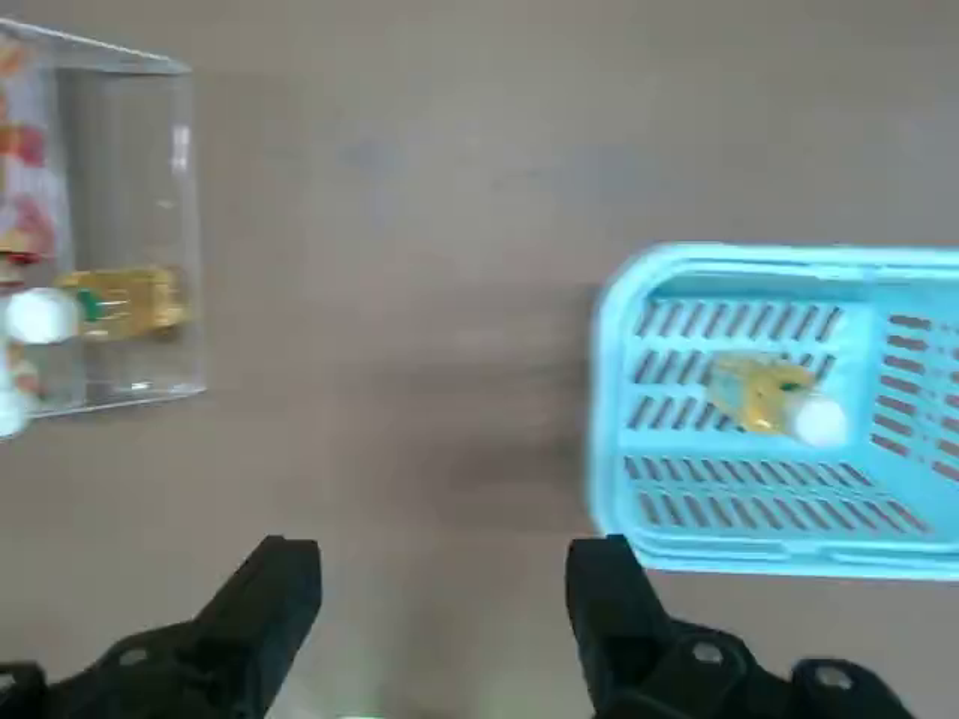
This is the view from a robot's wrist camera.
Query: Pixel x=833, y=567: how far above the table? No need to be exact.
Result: Approx. 7 inches
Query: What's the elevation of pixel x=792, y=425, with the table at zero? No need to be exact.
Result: Approx. 6 inches
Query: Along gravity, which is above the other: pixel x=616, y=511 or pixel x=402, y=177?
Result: Pixel x=616, y=511
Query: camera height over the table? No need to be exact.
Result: Approx. 22 inches
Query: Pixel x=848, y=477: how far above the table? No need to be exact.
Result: Approx. 2 inches
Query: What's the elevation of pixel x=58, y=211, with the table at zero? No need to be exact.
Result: Approx. 3 inches
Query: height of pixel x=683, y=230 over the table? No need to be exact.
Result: Approx. 0 inches
